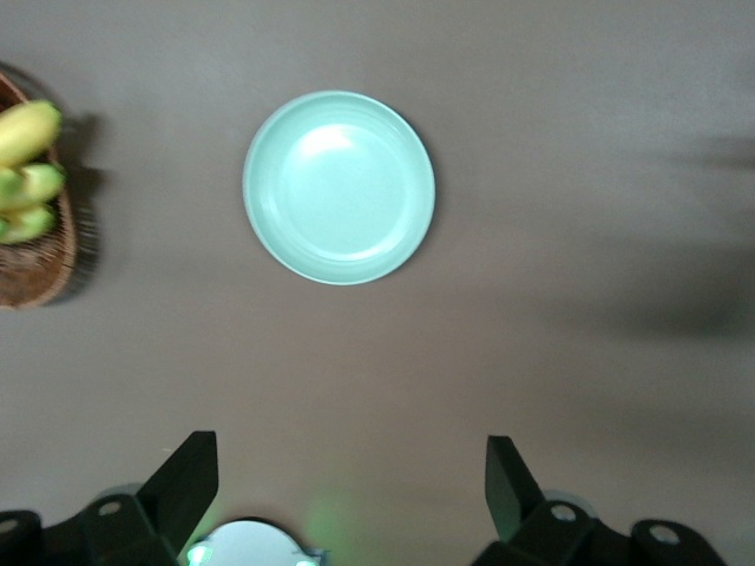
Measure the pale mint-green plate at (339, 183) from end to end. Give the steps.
Physical span ≈ 20.2 cm
Endpoints: (251, 144), (427, 231)
Apparent span = sqrt((427 - 251)^2 + (231 - 144)^2) = 196 px
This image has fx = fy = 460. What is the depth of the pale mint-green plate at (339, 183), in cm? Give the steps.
Distance from the camera = focal length * physical span / apparent span = 460 * 20.2 / 196 = 47.4 cm
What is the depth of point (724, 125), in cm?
44.9
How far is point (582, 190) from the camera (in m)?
0.478
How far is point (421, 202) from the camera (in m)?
0.478
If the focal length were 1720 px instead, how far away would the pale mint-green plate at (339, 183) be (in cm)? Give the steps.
Distance from the camera = focal length * physical span / apparent span = 1720 * 20.2 / 196 = 177.3 cm
